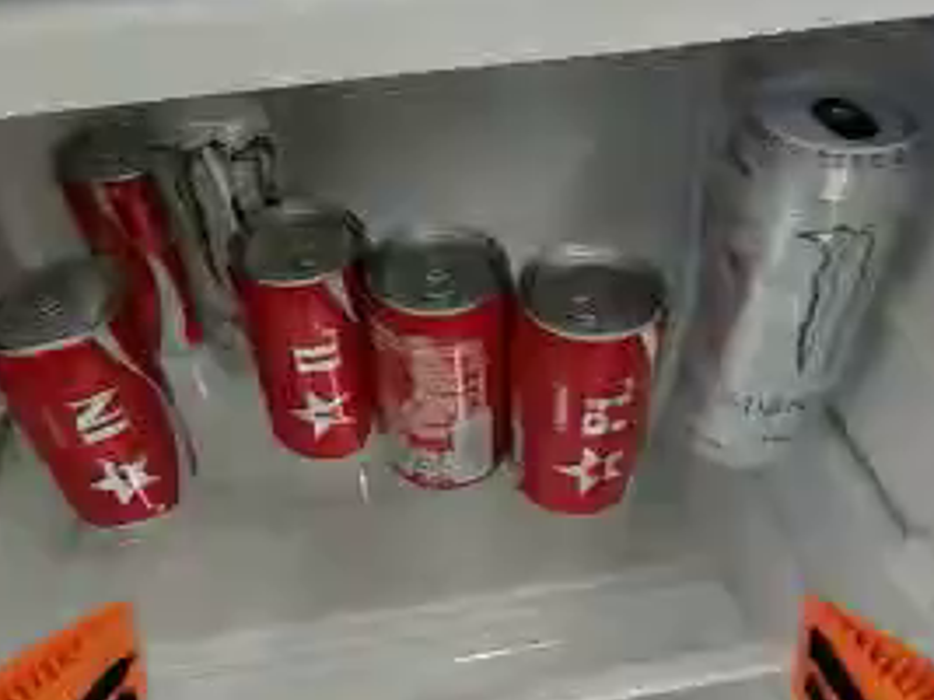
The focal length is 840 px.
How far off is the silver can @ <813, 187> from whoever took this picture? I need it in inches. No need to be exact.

about 11 in

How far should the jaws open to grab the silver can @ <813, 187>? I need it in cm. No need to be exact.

about 6 cm

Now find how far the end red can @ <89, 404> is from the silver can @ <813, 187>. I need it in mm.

about 266 mm

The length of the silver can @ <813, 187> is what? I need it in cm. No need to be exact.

about 16 cm

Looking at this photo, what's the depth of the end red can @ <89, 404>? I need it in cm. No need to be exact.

about 31 cm

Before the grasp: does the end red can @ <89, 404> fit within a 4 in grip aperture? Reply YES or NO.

YES

